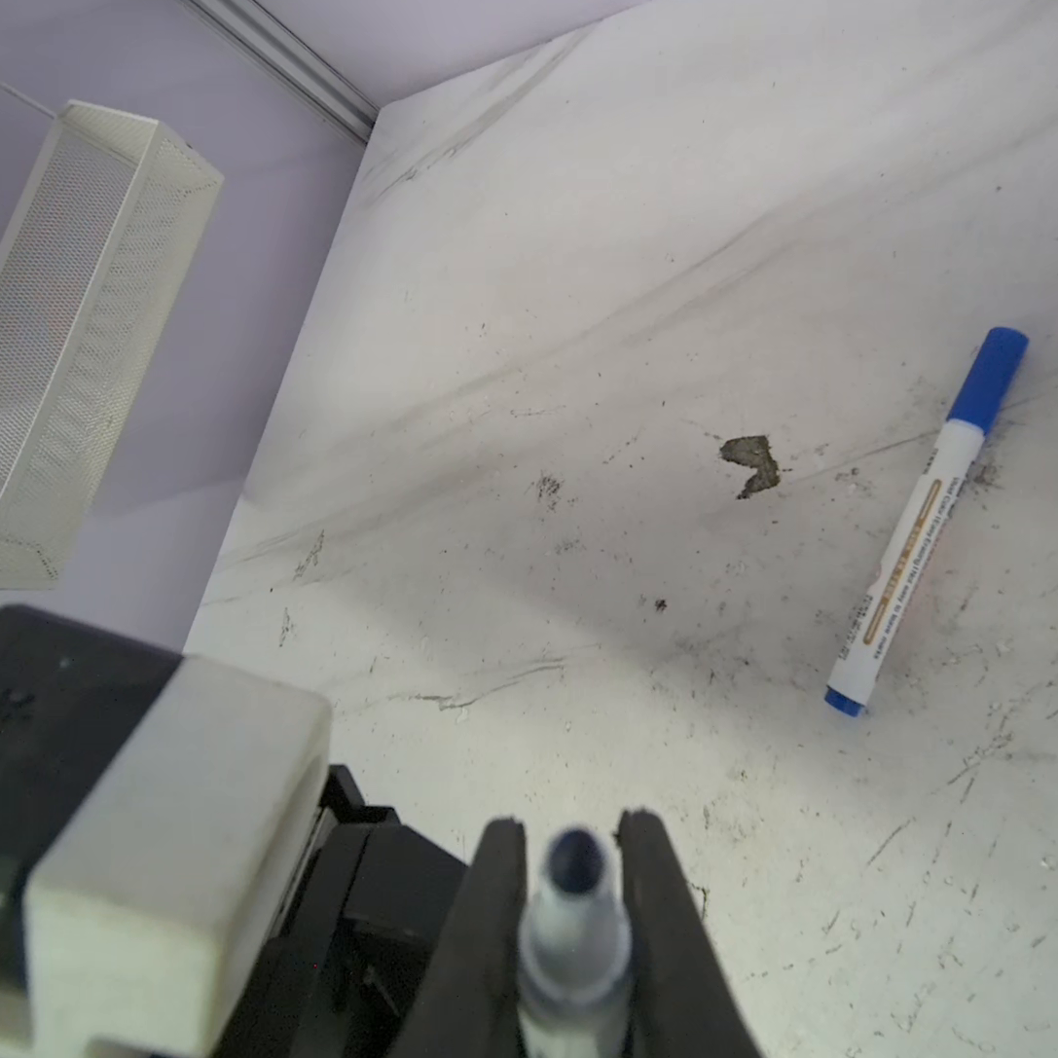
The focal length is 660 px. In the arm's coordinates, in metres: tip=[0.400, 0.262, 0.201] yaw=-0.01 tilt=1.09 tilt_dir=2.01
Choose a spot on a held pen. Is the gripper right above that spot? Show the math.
Held pen: at (574, 957)
Spot straight below the gripper: (560, 849)
Error right in the picture ≈ 0.019 m
Error up in the picture ≈ -0.008 m
Picture right, in the arm's axes = (cos(yaw), sin(yaw)) = (cos(-0.01), sin(-0.01)) = (1.000, -0.010)
Picture up, in the arm's axes = (-sin(yaw), cos(yaw)) = (0.010, 1.000)
Move = error right × picture right + error up × picture up = 0.019 × (1.000, -0.010) + (-0.008) × (0.010, 1.000) = (0.019, -0.008) m
Target = tip + move = (0.400, 0.262) + (0.019, -0.008) = (0.419, 0.254) m
Distance to move = √(0.019² + (-0.008)²) = 0.021 m
Lined up (within 0.02 m)? 0.021 ≥ 0.02, so no
